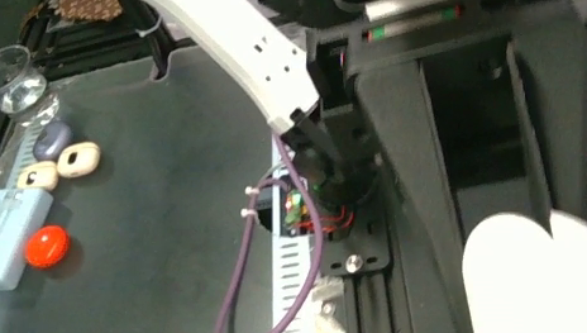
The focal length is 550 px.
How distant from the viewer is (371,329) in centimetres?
50.3

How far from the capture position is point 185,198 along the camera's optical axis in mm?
648

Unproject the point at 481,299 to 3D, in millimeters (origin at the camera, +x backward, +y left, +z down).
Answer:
(-136, -46, 32)

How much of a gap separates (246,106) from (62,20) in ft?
1.493

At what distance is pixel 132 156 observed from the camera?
0.710 metres

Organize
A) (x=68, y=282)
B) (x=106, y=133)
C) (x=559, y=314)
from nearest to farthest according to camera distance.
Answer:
(x=559, y=314), (x=68, y=282), (x=106, y=133)

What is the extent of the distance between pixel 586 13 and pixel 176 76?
0.671 metres

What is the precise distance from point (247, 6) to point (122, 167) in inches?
13.24

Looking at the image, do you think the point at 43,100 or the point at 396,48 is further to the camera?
the point at 43,100

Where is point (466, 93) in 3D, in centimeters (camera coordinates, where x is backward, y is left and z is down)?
(-17.1, -5.5, -2.3)

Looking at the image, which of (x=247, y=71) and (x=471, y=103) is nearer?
(x=471, y=103)

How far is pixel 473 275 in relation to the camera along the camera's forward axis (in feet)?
0.460

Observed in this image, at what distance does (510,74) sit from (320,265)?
397mm

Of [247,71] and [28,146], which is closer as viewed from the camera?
[247,71]

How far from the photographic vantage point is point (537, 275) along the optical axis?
13.0cm

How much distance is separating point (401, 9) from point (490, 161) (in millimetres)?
61

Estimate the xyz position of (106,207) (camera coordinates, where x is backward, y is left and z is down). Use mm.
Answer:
(-674, 223, 47)

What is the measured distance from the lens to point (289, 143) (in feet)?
1.555

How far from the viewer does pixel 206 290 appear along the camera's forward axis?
573mm

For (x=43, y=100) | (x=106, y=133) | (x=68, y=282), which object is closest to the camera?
(x=68, y=282)

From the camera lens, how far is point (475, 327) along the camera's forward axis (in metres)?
0.138

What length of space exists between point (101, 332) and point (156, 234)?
113 mm

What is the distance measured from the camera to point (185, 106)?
73.6 cm
